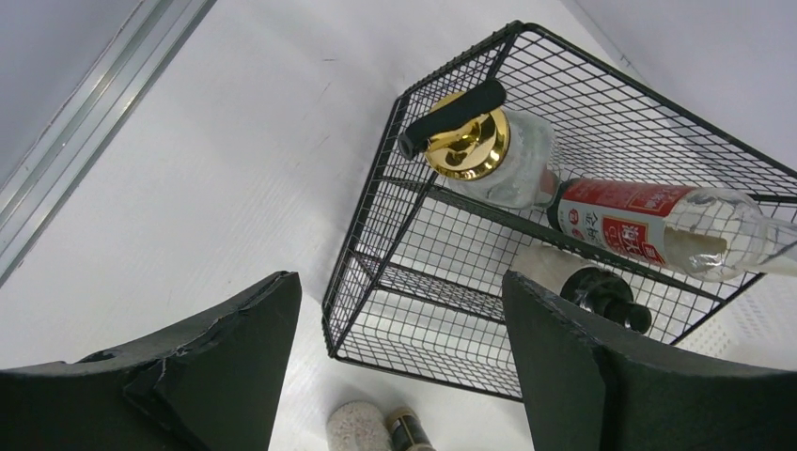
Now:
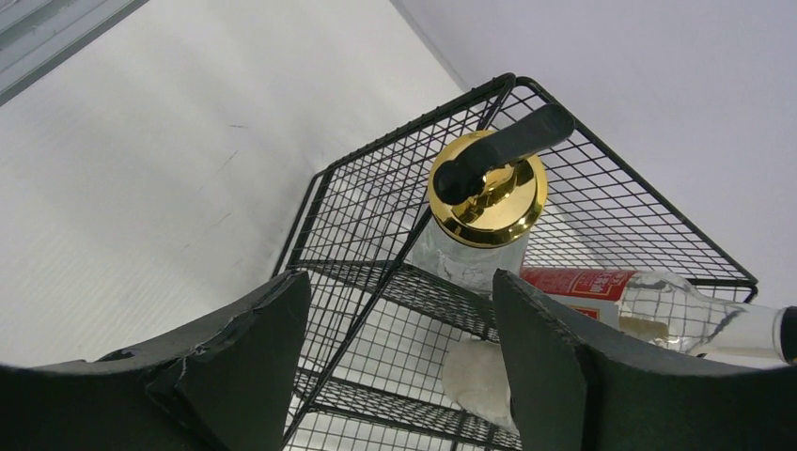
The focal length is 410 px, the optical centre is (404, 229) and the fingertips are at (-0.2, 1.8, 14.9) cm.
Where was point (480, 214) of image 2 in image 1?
[463, 157]
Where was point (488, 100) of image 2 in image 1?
[500, 46]
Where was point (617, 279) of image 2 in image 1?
[672, 196]
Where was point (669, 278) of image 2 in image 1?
[728, 196]
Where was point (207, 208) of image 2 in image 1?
[310, 133]
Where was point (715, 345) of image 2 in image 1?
[774, 265]
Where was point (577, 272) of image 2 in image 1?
[639, 188]
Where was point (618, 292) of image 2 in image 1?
[669, 209]
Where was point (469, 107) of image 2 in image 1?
[486, 52]
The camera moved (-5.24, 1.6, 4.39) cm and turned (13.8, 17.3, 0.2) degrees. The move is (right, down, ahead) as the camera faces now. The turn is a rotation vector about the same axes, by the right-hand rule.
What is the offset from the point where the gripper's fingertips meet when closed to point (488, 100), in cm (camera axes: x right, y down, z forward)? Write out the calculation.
Match in image 1: (500, 46)
Lens distortion: small
With the camera's turn undone = (500, 46) rotated by (-13.8, -17.3, -0.2) degrees = (371, 158)
Shift in x = 371 - 488 = -117 px
Pixels from centre = 371 - 404 = -33 px
Depth = (focal length × move right - pixels from centre × move ahead) / shift = (410 × (-5.24) - (-33) × 4.39) / (-117) = (-2148.4 - (-144.87)) / (-117) = -2003.53 / (-117) = 17.1 cm
Right of the camera = (x - centre x) × depth / focal length = (488 - 404) × 17.1 / 410 = 3.5 cm
Down from the camera = (y - centre y) × depth / focal length = (100 - 229) × 17.1 / 410 = -5.4 cm
From the fingertips = (right, down, depth) - fingertips = (3.5, -5.4, 17.1) - (-0.2, 1.8, 14.9) = (3.7, -7.2, 2.2) cm
If I closed now, would that point be between the fingertips? no
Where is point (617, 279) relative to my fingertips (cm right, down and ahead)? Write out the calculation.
Match in image 1: (672, 196)
Lens distortion: small
With the camera's turn undone = (672, 196) rotated by (-13.8, -17.3, -0.2) degrees = (522, 293)
Shift in x = 522 - 617 = -95 px
Pixels from centre = 522 - 404 = 118 px
Depth = (focal length × move right - pixels from centre × move ahead) / shift = (410 × (-5.24) - 118 × 4.39) / (-95) = (-2148.4 - 518.02) / (-95) = -2666.42 / (-95) = 28.1 cm
Right of the camera ≈ 14.8 cm
Down from the camera ≈ 3.5 cm
From the fingertips = (right, down, depth) - fingertips = (14.8, 3.5, 28.1) - (-0.2, 1.8, 14.9) = (15.0, 1.7, 13.2) cm
If I closed now, would that point be between the fingertips? no
